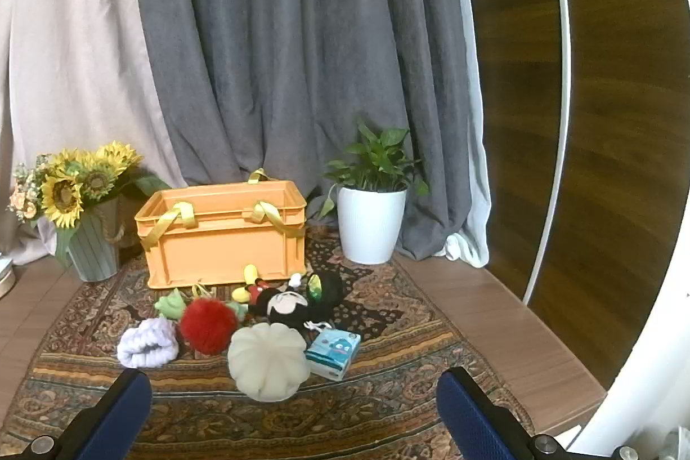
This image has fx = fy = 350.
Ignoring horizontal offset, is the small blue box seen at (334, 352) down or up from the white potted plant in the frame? Down.
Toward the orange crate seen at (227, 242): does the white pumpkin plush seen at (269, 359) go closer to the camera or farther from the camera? Farther.
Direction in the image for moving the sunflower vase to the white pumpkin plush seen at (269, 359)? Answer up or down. Down.
